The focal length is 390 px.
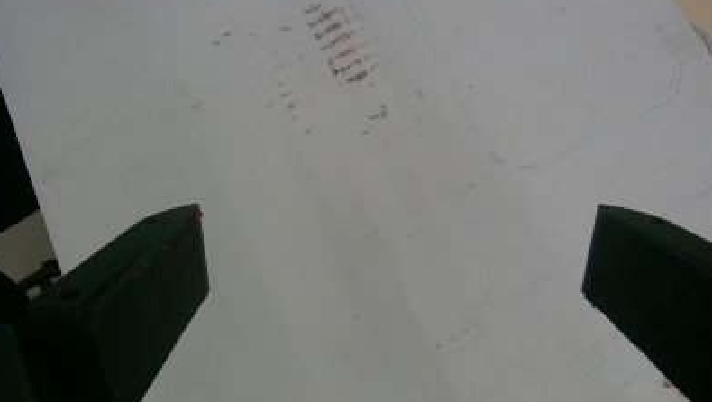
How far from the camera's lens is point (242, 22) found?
0.970 feet

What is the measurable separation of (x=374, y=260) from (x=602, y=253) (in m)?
0.189

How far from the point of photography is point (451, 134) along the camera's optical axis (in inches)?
11.30

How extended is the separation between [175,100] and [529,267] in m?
0.279

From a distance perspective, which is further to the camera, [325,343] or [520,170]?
[520,170]

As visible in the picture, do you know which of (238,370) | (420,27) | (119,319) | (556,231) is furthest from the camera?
(420,27)

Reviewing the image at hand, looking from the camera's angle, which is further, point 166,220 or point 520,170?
point 520,170

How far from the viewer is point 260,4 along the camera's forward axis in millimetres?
299

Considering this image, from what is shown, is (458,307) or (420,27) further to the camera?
(420,27)

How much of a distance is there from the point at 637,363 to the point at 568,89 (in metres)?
0.200

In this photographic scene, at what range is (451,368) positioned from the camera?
0.258 metres

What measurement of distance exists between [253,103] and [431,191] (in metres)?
0.144

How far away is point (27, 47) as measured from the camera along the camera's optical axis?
11.23 inches

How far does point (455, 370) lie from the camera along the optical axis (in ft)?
0.845

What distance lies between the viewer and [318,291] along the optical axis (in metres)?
0.264

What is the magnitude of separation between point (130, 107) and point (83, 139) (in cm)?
3.9

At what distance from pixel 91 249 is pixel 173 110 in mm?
110

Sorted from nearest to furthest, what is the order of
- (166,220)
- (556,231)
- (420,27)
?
(166,220), (556,231), (420,27)

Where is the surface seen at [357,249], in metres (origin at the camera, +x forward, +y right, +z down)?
(0.270, 0.001, 0.033)

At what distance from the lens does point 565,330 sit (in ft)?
0.870

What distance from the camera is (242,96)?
285 millimetres

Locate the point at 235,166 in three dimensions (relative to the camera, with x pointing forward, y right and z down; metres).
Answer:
(0.276, -0.085, -0.024)

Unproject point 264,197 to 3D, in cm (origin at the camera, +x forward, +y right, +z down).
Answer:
(27.3, -6.4, -0.3)
